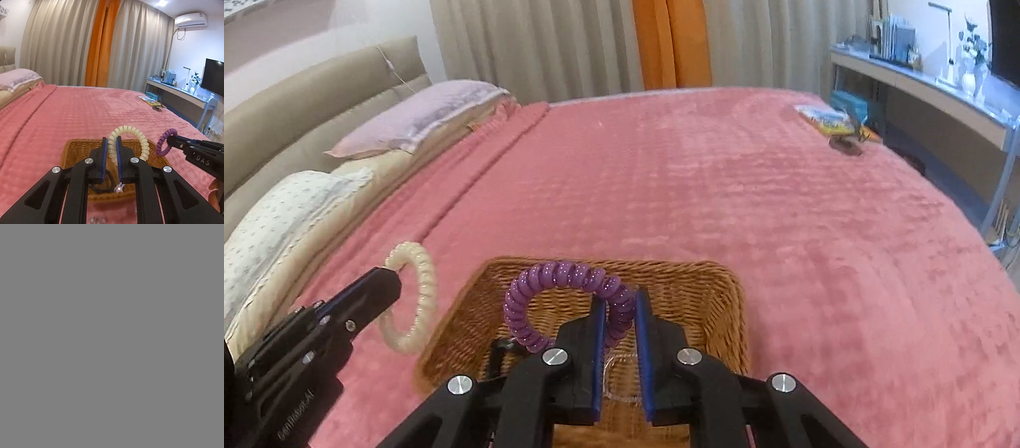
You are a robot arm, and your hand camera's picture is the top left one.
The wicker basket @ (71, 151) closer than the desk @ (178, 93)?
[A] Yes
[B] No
A
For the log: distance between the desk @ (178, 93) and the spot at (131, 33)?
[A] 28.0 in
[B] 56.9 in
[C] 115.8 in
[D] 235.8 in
B
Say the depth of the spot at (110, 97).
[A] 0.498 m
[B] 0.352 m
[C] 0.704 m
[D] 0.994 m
D
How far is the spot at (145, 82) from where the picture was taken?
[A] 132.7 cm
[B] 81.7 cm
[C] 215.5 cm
C
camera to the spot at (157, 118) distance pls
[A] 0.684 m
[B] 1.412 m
A
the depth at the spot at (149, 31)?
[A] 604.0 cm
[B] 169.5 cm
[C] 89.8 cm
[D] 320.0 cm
B
